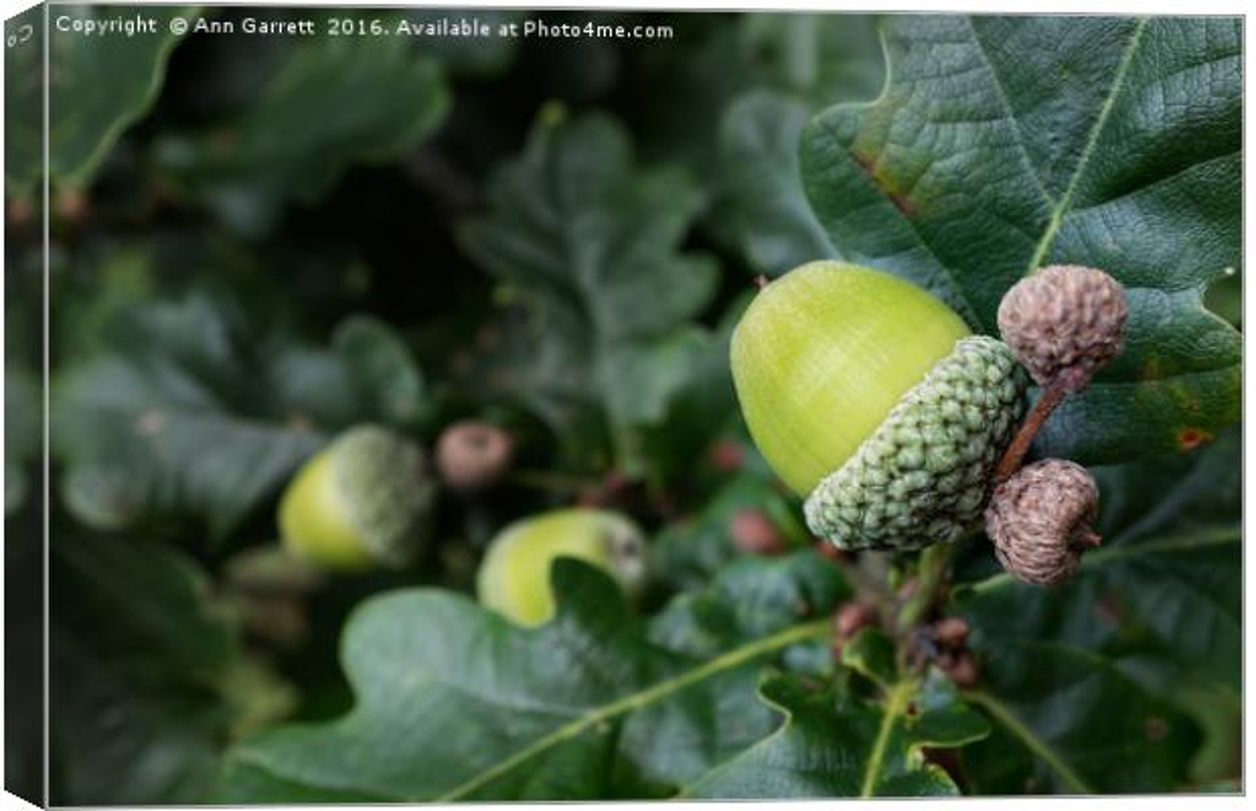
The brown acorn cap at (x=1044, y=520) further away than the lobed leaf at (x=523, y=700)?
No.
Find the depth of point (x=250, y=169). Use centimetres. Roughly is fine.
~27 cm.
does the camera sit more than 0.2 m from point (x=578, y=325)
Yes.
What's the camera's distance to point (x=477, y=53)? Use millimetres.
~249 mm.
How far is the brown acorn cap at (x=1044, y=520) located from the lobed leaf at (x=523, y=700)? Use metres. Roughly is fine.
~0.06 m.
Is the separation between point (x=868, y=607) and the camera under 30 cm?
Yes.
